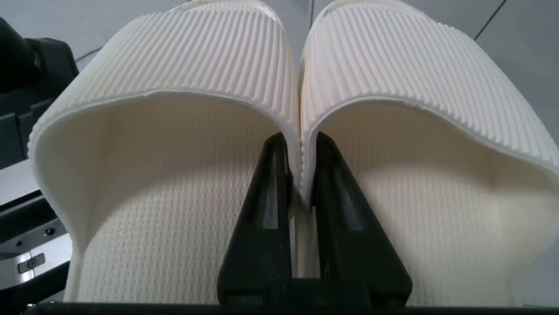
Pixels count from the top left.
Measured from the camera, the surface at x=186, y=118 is 0.129 metres away.
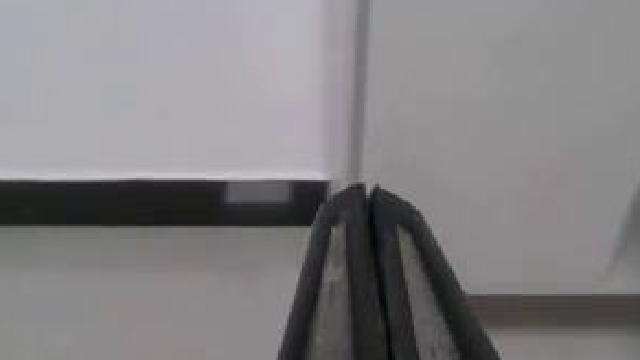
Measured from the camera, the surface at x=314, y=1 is 0.833 metres away.
